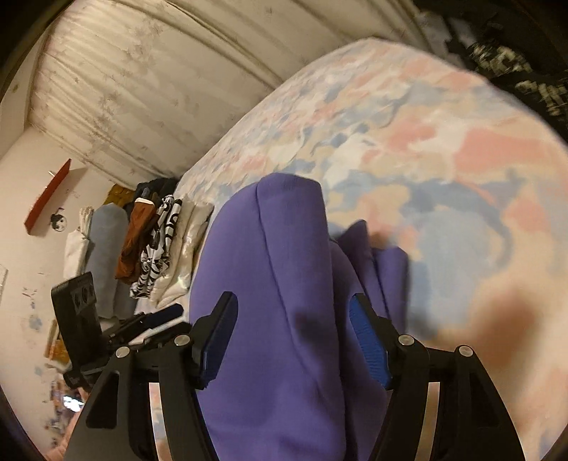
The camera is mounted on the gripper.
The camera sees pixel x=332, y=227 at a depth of 0.311 m.
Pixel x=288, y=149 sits 0.516 m from the camera.
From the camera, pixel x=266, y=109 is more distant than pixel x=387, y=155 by 0.570 m.
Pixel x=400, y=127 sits 0.295 m from the camera.
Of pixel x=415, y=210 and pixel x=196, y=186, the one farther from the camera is pixel x=196, y=186.
